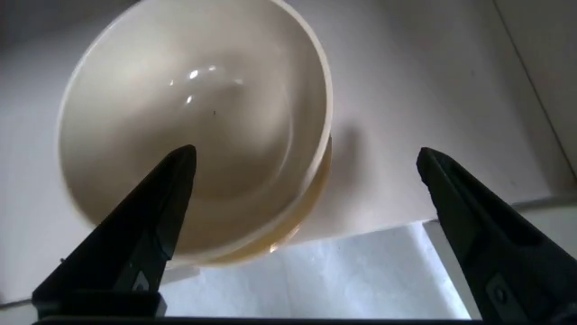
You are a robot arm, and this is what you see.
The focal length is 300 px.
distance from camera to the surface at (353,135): 0.209 m
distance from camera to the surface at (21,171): 0.229 m
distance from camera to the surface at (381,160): 0.203 m
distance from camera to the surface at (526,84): 0.195 m
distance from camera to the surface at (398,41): 0.214 m
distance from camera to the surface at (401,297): 0.544 m
